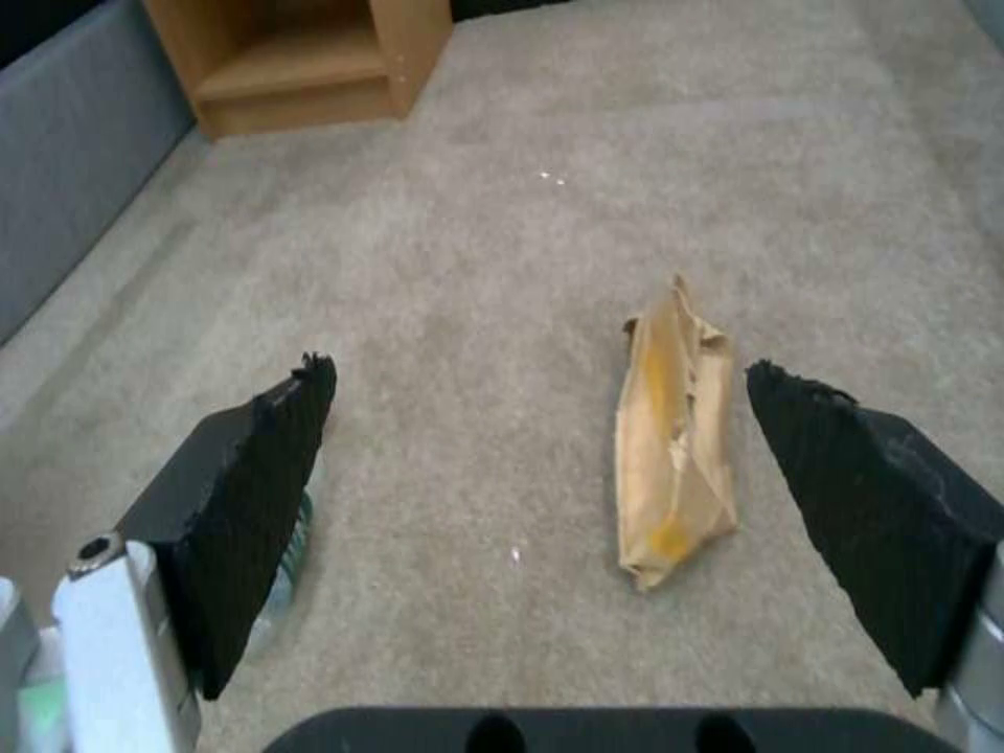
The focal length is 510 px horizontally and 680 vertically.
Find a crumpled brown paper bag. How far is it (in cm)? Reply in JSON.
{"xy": [675, 451], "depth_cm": 32.3}
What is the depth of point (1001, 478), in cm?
34.5
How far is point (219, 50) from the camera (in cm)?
93.4
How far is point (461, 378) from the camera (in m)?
0.49
